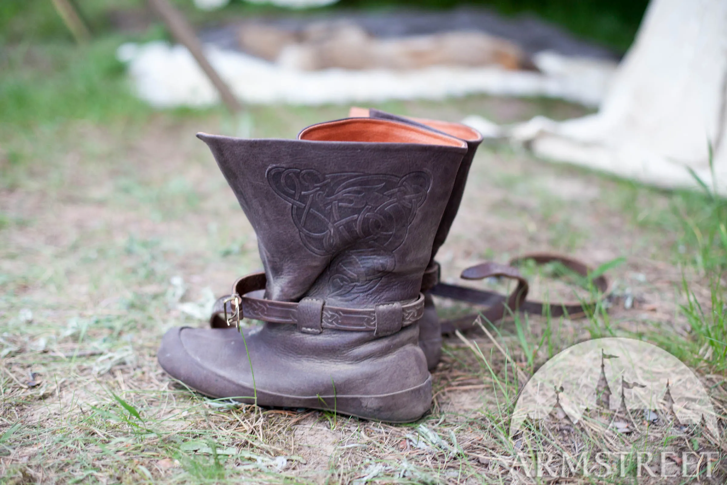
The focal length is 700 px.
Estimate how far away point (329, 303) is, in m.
0.75
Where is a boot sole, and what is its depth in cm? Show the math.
Pixel: (336, 403)
Edges: (160, 363), (426, 411)
Apparent size = √((426 - 160)² + (411 - 363)²) = 270 px
Real size ≈ 29.0 cm
Distance = focal length × real size / apparent size = 700 × 29.0 / 270 = 75.2 cm
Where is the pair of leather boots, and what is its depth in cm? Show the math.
Pixel: (340, 268)
Edges: (260, 403), (431, 123)
Apparent size = √((431 - 260)² + (403 - 123)²) = 328 px
Real size ≈ 35.0 cm
Distance = focal length × real size / apparent size = 700 × 35.0 / 328 = 74.7 cm
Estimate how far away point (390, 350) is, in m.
0.75
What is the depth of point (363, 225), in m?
0.71
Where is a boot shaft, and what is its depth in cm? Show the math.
Pixel: (344, 206)
Edges: (241, 206), (444, 208)
Apparent size = √((444 - 241)² + (208 - 206)²) = 203 px
Real size ≈ 20.9 cm
Distance = focal length × real size / apparent size = 700 × 20.9 / 203 = 72.1 cm
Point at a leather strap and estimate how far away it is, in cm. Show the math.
Pixel: (313, 310)
Edges: (214, 303), (418, 319)
Apparent size = √((418 - 214)² + (319 - 303)²) = 205 px
Real size ≈ 21.8 cm
Distance = focal length × real size / apparent size = 700 × 21.8 / 205 = 74.4 cm
